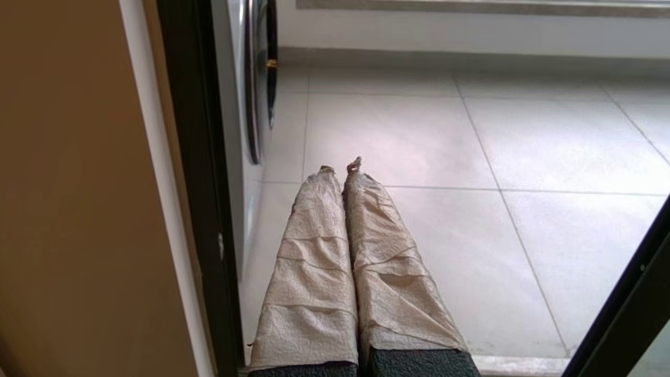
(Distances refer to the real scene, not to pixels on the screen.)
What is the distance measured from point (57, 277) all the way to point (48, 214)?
0.08m

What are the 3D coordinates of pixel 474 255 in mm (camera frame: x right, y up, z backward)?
(375, -183, -1412)

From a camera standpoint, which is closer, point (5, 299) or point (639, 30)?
point (5, 299)

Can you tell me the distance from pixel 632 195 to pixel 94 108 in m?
1.68

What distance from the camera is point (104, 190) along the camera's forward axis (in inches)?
17.41

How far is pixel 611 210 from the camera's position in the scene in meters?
1.58

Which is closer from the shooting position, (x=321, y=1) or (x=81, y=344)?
(x=81, y=344)

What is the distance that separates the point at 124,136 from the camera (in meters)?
0.42

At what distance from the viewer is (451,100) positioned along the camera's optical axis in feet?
6.81

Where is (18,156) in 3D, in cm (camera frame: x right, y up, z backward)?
(-26.1, 2.7, -40.1)

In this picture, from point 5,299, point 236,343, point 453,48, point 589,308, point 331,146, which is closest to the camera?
point 5,299

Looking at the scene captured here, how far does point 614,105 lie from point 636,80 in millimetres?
290

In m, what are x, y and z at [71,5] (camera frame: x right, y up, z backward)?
(-0.185, 0.128, -0.349)

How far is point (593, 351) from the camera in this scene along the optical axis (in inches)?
36.10

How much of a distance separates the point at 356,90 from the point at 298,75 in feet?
0.90

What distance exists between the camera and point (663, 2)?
219.8 centimetres

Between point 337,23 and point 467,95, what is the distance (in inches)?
24.22

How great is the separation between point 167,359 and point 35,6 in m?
0.43

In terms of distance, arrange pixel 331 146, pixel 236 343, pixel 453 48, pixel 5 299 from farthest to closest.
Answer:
pixel 453 48 → pixel 331 146 → pixel 236 343 → pixel 5 299

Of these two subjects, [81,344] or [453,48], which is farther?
[453,48]

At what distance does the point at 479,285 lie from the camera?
1326 millimetres

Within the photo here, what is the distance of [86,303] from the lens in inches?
20.23

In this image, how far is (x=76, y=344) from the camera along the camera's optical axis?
54.5 cm
